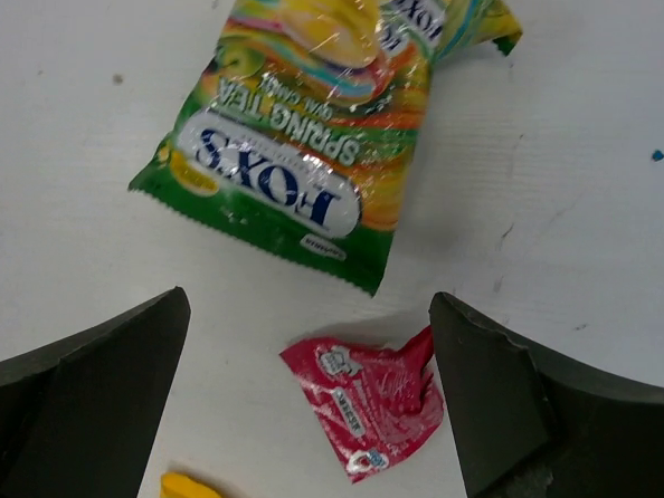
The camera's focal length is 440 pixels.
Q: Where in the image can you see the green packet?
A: <304, 125>
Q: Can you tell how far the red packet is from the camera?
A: Estimated at 25.0 cm.
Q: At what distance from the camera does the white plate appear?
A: I'd need a view that shows the white plate, and this one doesn't.
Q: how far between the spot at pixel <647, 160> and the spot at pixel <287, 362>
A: Roughly 20.8 cm.
